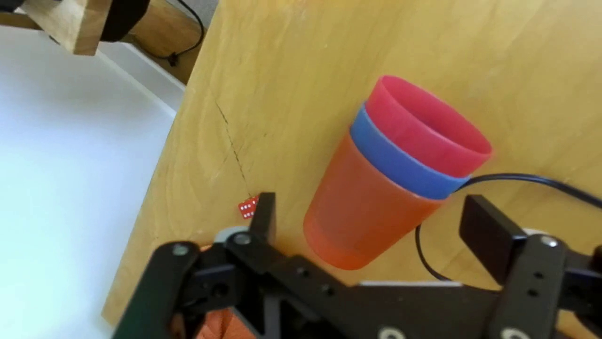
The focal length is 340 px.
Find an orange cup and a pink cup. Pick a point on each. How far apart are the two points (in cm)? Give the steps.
Orange cup: at (361, 207), depth ≈ 20.2 cm
Pink cup: at (423, 126), depth ≈ 16.9 cm
Gap in the image plane ≈ 5.0 cm
Depth gap = 20.2 - 16.9 = 3.3 cm
Total distance = sqrt(gap in the image plane^2 + depth gap^2) = sqrt(5.0^2 + 3.3^2) = 6.0 cm
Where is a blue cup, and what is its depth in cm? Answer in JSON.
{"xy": [404, 157], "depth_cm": 17.8}
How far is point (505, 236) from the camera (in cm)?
12.6
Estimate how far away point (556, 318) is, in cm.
7.8
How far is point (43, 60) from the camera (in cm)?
91.3
